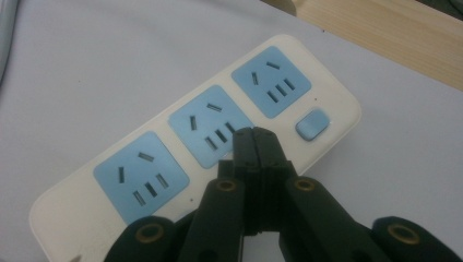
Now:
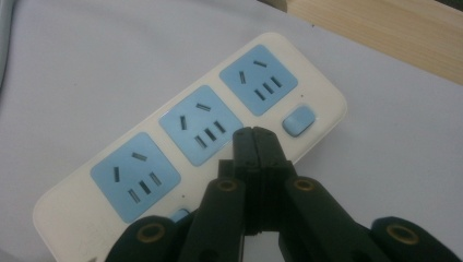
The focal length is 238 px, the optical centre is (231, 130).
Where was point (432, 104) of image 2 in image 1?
[444, 113]
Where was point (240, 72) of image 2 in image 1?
[253, 73]
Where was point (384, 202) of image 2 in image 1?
[397, 212]
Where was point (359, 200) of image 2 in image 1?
[371, 209]
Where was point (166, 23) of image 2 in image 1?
[175, 23]
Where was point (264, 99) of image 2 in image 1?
[277, 102]
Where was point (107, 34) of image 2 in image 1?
[115, 32]
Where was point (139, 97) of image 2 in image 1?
[145, 97]
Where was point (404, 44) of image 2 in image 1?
[413, 53]
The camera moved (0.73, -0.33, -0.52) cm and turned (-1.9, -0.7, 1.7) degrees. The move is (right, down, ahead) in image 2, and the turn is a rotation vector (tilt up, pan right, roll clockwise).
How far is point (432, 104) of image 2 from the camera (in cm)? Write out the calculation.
Match in image 1: (444, 113)
Lens distortion: small
Corrected for the turn = (444, 113) rotated by (1.9, 0.7, -1.7) degrees = (449, 98)
Shift in x = 449 - 432 = 17 px
Pixels from centre = 449 - 231 = 218 px
Depth = (focal length × move right - pixels from centre × move ahead) / shift = (238 × 0.73 - 218 × (-0.52)) / 17 = (173.74 - (-113.36)) / 17 = 287.1 / 17 = 16.9 cm
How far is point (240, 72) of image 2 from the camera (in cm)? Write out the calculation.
Match in image 1: (253, 73)
Lens distortion: small
Corrected for the turn = (253, 73) rotated by (1.9, 0.7, -1.7) degrees = (254, 64)
Shift in x = 254 - 240 = 14 px
Pixels from centre = 254 - 231 = 23 px
Depth = (focal length × move right - pixels from centre × move ahead) / shift = (238 × 0.73 - 23 × (-0.52)) / 14 = (173.74 - (-11.96)) / 14 = 185.7 / 14 = 13.3 cm
